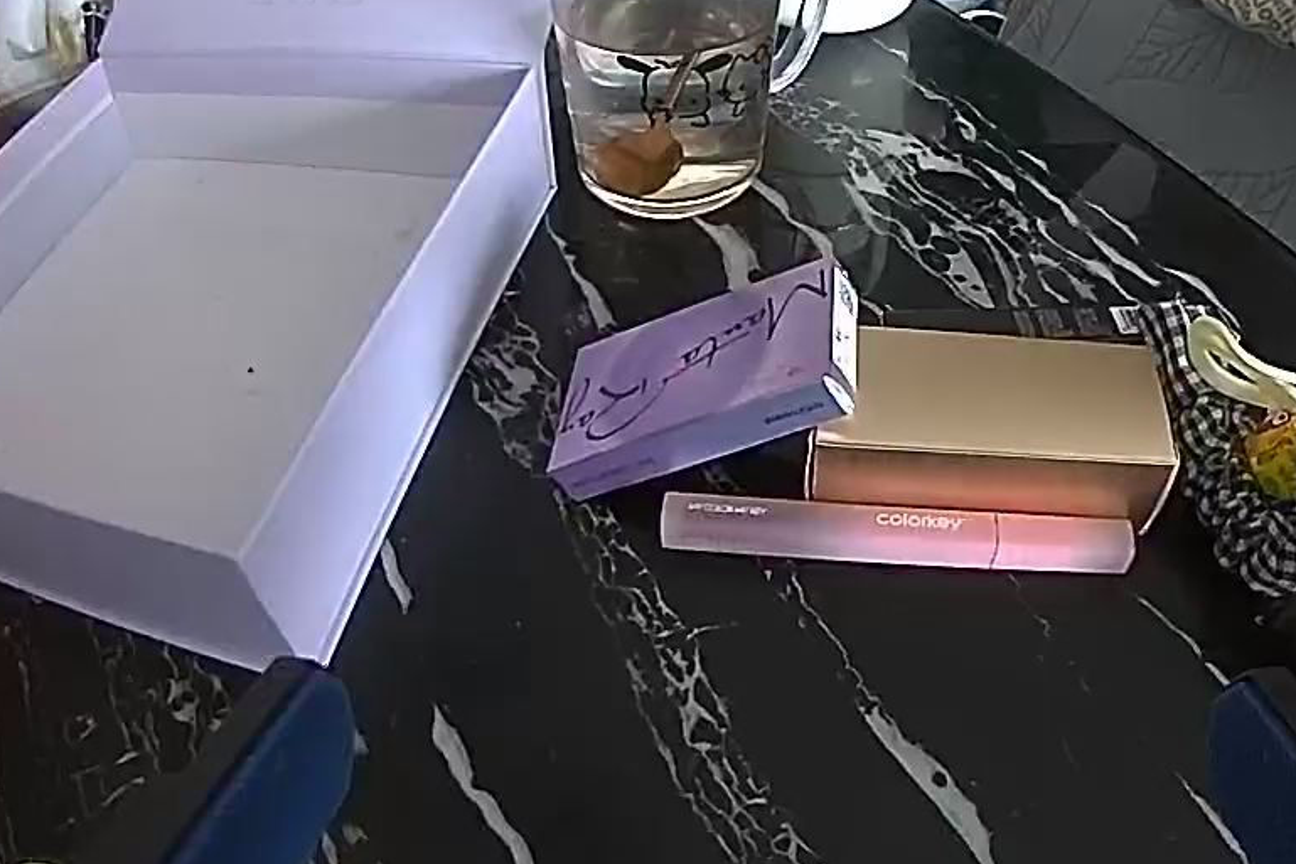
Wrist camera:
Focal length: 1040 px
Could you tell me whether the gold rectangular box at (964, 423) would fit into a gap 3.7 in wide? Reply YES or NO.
YES
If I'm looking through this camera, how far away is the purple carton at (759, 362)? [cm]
The camera is 27.2 cm from the purple carton at (759, 362).
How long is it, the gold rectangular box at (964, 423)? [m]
Approximately 0.088 m.
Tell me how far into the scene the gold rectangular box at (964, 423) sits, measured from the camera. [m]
The depth is 0.273 m.
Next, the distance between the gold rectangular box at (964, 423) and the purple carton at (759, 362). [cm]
Looks like 5.7 cm.
